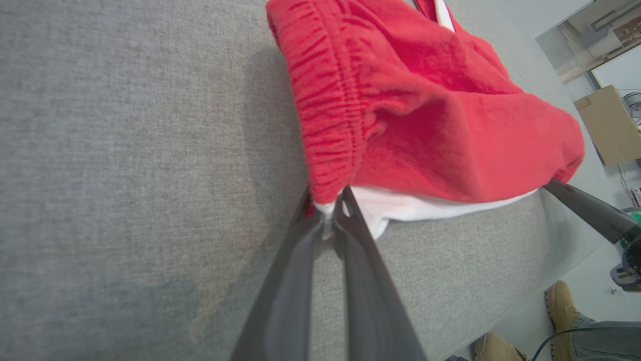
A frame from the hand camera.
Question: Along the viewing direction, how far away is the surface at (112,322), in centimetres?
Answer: 7.7 cm

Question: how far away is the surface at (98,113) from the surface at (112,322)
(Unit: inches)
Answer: 2.9 in

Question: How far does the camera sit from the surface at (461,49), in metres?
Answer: 0.151 m

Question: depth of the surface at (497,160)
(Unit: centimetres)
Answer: 17.1 cm

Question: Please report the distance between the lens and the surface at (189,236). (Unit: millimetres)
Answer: 92 mm

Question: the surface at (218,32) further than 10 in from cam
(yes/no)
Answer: no

